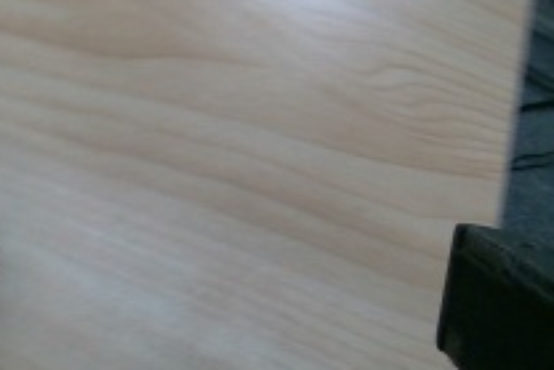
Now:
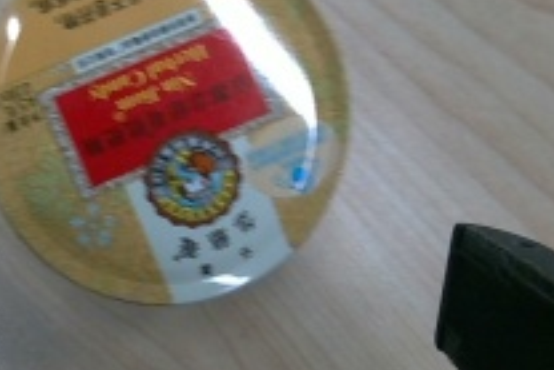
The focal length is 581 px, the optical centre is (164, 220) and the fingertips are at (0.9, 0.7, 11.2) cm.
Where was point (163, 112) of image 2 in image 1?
out of view
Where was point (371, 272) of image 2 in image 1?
[92, 296]
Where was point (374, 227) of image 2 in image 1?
[75, 258]
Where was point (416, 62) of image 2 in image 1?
[53, 121]
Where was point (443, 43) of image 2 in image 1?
[68, 102]
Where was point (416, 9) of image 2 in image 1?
[35, 86]
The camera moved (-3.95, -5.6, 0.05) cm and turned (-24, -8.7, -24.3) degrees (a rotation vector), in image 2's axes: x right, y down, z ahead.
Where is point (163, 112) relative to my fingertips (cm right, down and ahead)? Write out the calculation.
Match in image 1: out of view, so can't triangulate
Depth ≈ 10.5 cm
Right of the camera = (x − centre x) × depth / focal length = (163 − 164) × 10.5 / 581 = 0.0 cm
Down from the camera = (y − centre y) × depth / focal length = (112 − 220) × 10.5 / 581 = -2.0 cm
From the fingertips = (right, down, depth) − fingertips = (0.0, -2.0, 10.5) − (0.9, 0.7, 11.2) = (-0.9, -2.7, -0.7) cm
Between the fingers? no
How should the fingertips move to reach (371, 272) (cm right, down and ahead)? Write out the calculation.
Match in image 1: (92, 296)
Lens distortion: small
Without the rotation = (92, 296) rotated by (24, 8.7, 24.3) degrees = (205, 36)
Shift in y = 36 − 272 = -236 px
Pixels from centre = 36 − 220 = -184 px
Depth = (focal length × move down − pixels from centre × move ahead) / shift = (581 × (-5.6) − (-184) × 0.05) / (-236) = (-3253.6 − (-9.2)) / (-236) = -3244.4 / (-236) = 13.7 cm
Right of the camera = (x − centre x) × depth / focal length = (371 − 164) × 13.7 / 581 = 4.9 cm
Down from the camera = (y − centre y) × depth / focal length = (272 − 220) × 13.7 / 581 = 1.2 cm
From the fingertips = (right, down, depth) − fingertips = (4.9, 1.2, 13.7) − (0.9, 0.7, 11.2) = (4.0, 0.5, 2.5) cm
Between the fingers? no
